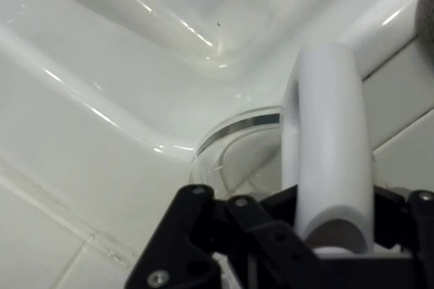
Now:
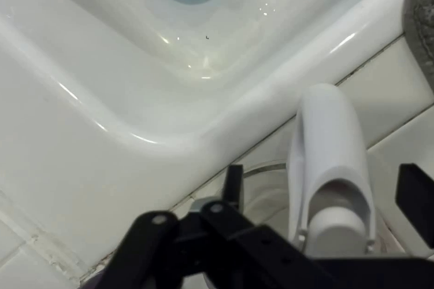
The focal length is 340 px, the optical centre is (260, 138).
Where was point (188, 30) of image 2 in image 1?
[199, 19]
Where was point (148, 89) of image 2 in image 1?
[170, 90]
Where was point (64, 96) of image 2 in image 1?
[100, 116]
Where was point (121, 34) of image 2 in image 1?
[135, 32]
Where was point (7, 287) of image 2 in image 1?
[80, 281]
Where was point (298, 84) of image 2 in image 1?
hidden
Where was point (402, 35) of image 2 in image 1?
[416, 38]
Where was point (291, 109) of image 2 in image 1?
hidden
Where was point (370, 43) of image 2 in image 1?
[384, 48]
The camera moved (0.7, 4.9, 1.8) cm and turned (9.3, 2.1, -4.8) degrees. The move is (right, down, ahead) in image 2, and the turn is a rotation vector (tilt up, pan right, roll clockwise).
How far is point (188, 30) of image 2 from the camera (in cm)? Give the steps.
Match in image 1: (199, 19)
Lens distortion: small
With the camera's turn undone = (199, 19) rotated by (-9.3, -2.1, 4.8) degrees = (197, 73)
Shift in y = 73 − 30 = 43 px
Pixels from centre = 73 − 138 = -65 px
Depth = (focal length × move down − pixels from centre × move ahead) / shift = (340 × 4.9 − (-65) × 1.8) / 43 = (1666 − (-117)) / 43 = 1783 / 43 = 41.5 cm
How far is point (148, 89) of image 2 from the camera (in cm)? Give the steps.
Match in image 1: (170, 90)
Lens distortion: small
With the camera's turn undone = (170, 90) rotated by (-9.3, -2.1, 4.8) degrees = (160, 137)
Shift in y = 137 − 89 = 48 px
Pixels from centre = 137 − 138 = -1 px
Depth = (focal length × move down − pixels from centre × move ahead) / shift = (340 × 4.9 − (-1) × 1.8) / 48 = (1666 − (-1.8)) / 48 = 1667.8 / 48 = 34.7 cm
